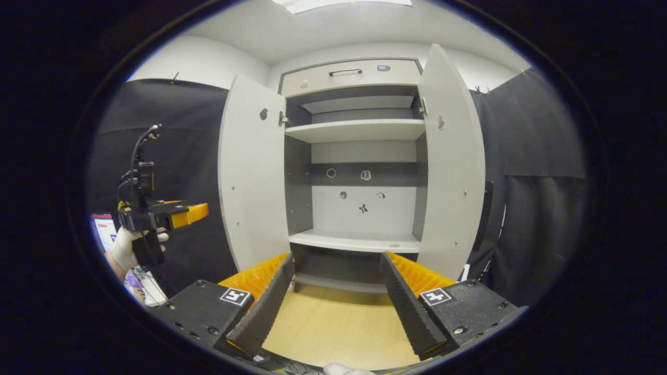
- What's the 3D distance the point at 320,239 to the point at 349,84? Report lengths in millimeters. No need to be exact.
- about 637 mm
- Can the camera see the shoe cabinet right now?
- yes
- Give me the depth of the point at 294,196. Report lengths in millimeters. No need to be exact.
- about 644 mm
